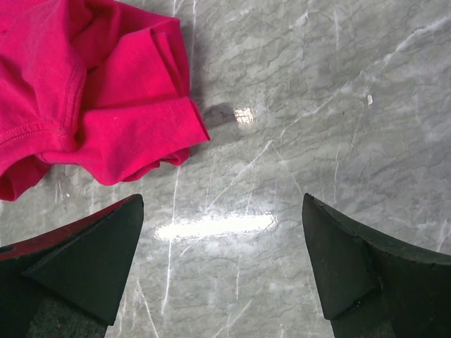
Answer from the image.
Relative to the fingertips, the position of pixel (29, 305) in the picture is lower.
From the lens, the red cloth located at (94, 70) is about 227 mm away.
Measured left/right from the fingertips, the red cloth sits 108 mm to the left.
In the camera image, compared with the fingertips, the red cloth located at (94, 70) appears higher.
